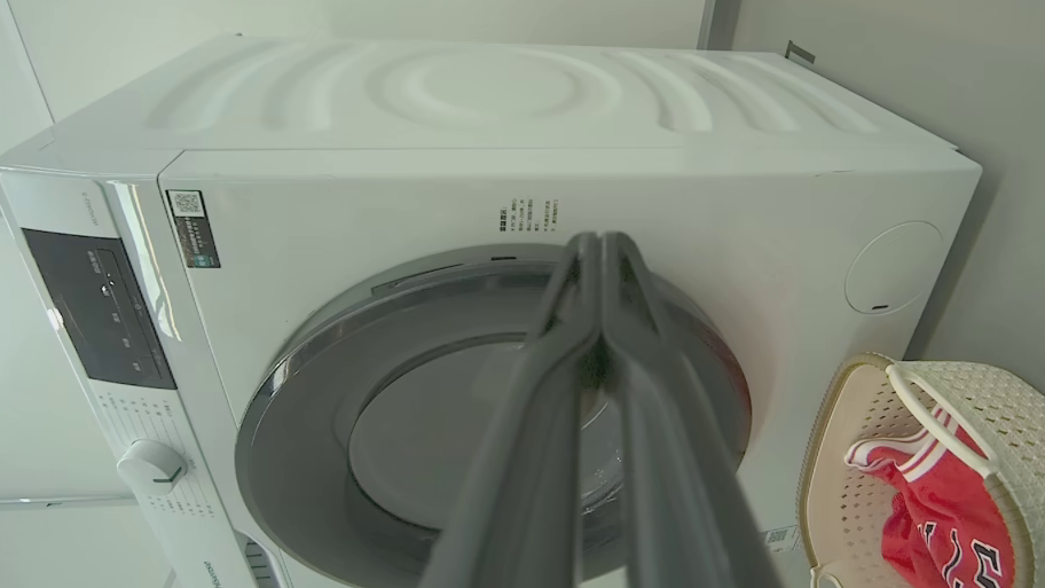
- Please provide the camera-relative position of the white dial as an (x, y, z) triple in millimeters, using the convention x right, y up, z backward.
= (-384, -200, -494)
